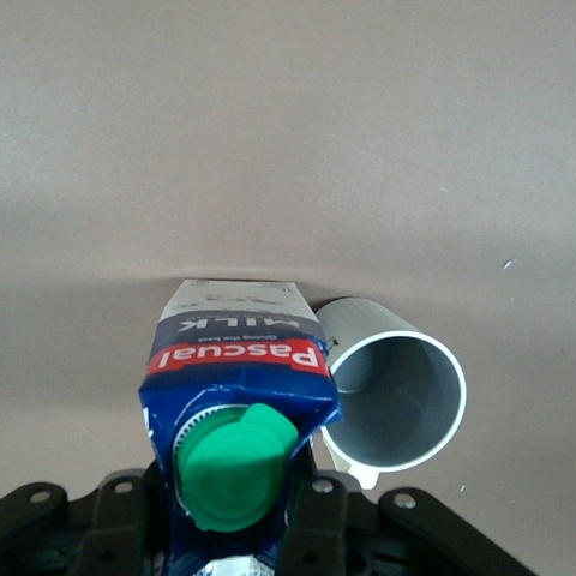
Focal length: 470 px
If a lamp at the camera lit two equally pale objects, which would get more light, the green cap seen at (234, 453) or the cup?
the green cap
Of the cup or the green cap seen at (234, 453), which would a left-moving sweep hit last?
the green cap
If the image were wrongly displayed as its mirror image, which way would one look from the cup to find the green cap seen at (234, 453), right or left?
right
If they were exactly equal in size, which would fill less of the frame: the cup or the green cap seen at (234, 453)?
the cup
